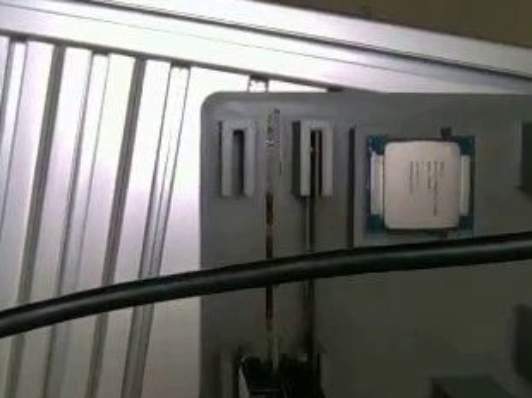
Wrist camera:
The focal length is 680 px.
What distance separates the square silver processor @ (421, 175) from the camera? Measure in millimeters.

324 mm.

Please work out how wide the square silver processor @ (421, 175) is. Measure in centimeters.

4.9 cm.

